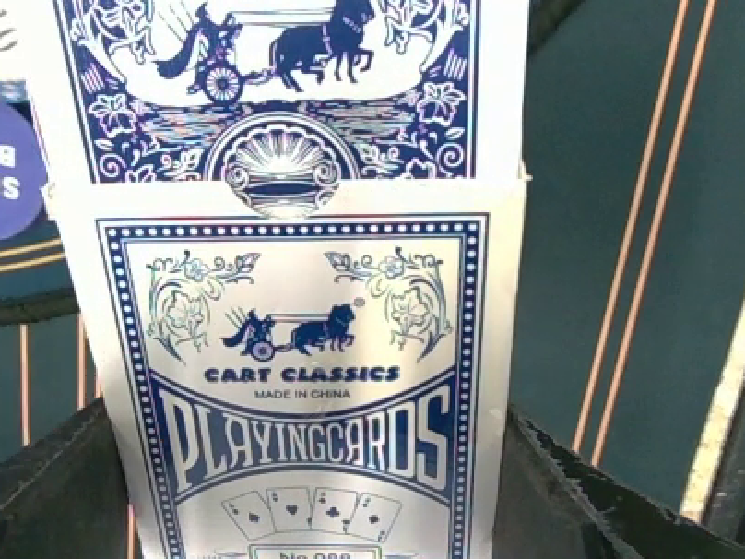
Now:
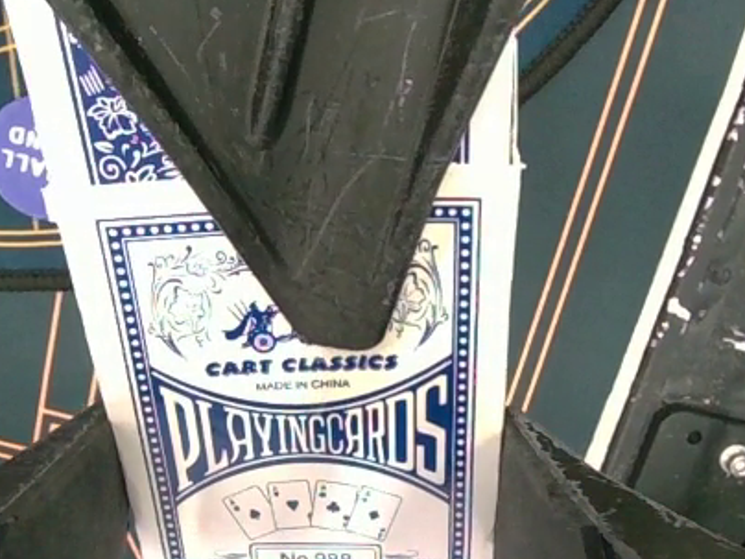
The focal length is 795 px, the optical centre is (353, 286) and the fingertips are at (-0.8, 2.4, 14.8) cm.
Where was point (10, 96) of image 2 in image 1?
out of view
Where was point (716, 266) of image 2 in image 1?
out of view
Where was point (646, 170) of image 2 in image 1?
[743, 89]
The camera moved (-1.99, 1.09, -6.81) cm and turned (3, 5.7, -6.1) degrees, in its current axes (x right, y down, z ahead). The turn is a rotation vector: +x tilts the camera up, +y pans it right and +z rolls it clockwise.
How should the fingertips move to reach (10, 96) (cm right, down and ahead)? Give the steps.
Match in image 1: out of view, so can't triangulate
Estimated depth ≈ 29.8 cm
Right of the camera ≈ -13.0 cm
Down from the camera ≈ -7.2 cm
Offset = (right, down, depth) − fingertips = (-13.0, -7.2, 29.8) − (-0.8, 2.4, 14.8) = (-12.2, -9.6, 15.0) cm
If I closed now, would that point be between the fingertips? no
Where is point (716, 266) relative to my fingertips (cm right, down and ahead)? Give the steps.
Match in image 1: out of view, so can't triangulate
Estimated depth ≈ 31.1 cm
Right of the camera = (x − centre x) × depth ÷ focal length = (716 − 353) × 31.1 ÷ 795 = 14.2 cm
Down from the camera = (y − centre y) × depth ÷ focal length = (266 − 286) × 31.1 ÷ 795 = -0.8 cm
Offset = (right, down, depth) − fingertips = (14.2, -0.8, 31.1) − (-0.8, 2.4, 14.8) = (15.0, -3.2, 16.3) cm
If I closed now, would that point be between the fingertips? no
